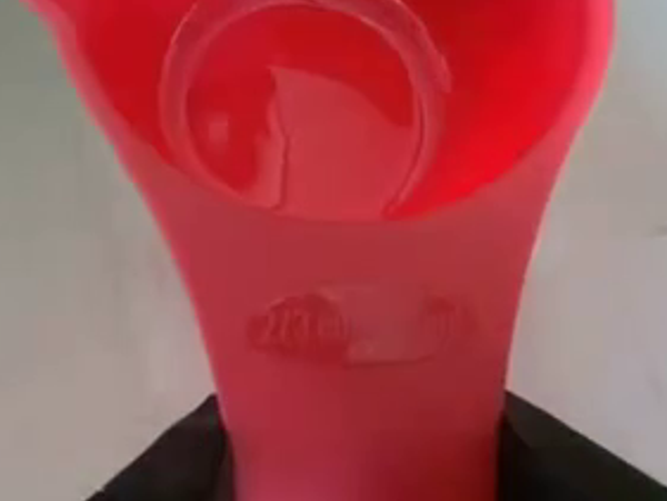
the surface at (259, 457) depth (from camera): 89 millimeters.
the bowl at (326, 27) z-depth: 135 millimeters.
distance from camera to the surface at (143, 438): 161 millimeters.
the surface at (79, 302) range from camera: 171 millimeters.
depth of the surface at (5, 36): 195 millimeters.
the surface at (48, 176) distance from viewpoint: 182 millimeters.
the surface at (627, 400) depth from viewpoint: 175 millimeters.
